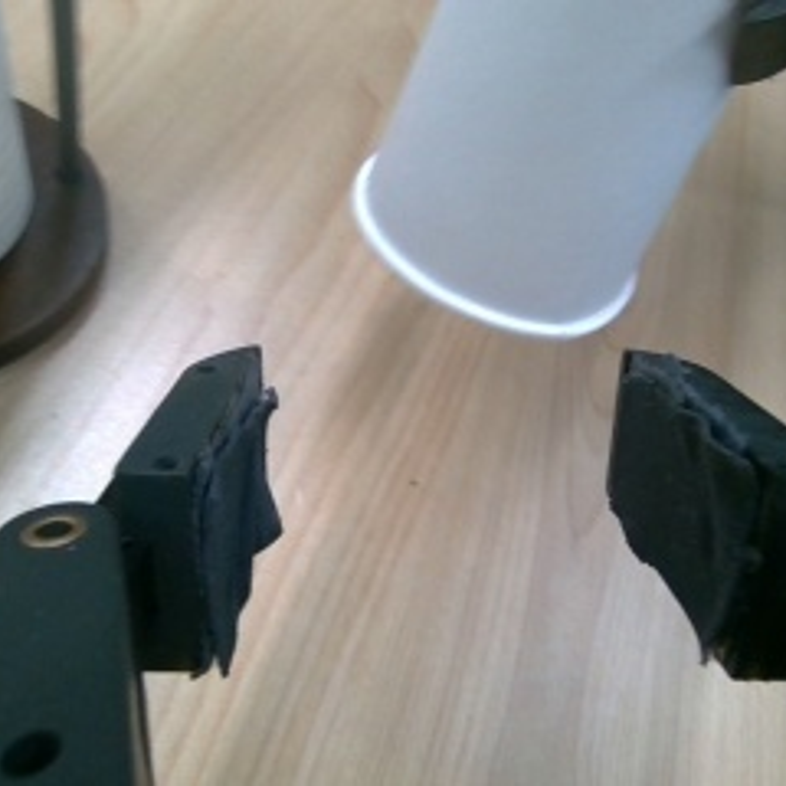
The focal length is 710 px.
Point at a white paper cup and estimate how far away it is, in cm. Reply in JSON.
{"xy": [564, 90], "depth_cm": 12.4}
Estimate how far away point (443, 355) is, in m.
0.232
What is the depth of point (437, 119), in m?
0.142
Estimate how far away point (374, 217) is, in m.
0.165
